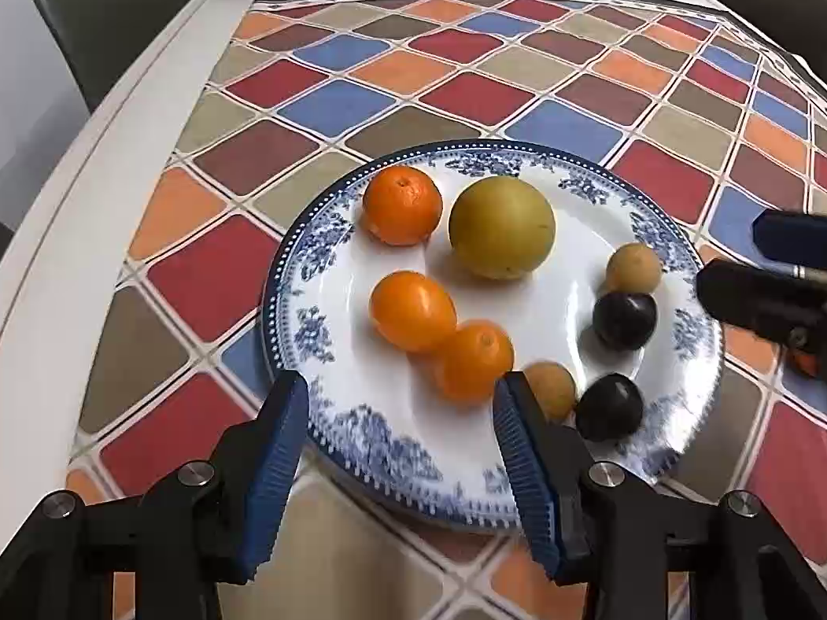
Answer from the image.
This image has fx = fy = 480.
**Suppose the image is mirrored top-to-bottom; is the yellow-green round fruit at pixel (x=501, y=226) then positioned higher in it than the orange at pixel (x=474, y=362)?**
no

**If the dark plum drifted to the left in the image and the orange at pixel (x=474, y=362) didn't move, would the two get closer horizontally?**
yes

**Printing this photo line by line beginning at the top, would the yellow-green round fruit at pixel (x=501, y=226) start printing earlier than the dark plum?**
yes

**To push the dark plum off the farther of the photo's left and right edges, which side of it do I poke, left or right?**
right

